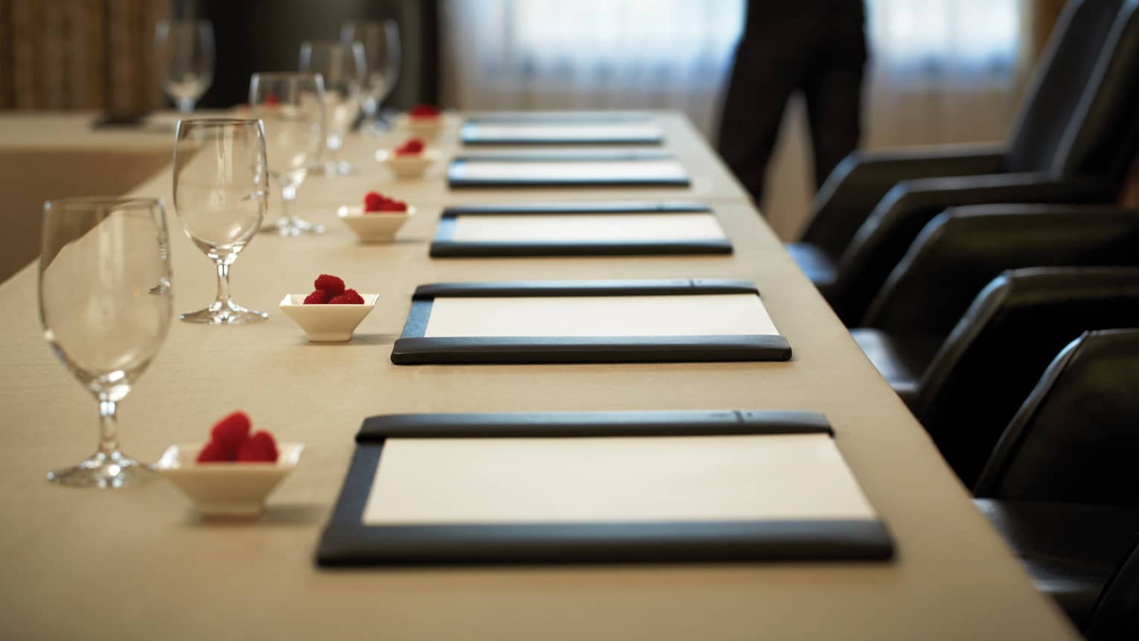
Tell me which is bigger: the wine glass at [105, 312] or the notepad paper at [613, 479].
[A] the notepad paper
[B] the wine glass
A
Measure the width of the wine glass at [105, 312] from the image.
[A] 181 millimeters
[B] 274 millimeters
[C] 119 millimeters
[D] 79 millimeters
D
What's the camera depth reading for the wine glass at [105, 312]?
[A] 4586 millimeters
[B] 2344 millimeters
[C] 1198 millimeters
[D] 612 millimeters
C
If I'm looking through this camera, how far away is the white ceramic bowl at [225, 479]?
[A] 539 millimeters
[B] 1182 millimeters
B
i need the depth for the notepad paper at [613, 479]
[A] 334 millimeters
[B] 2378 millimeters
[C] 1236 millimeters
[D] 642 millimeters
C
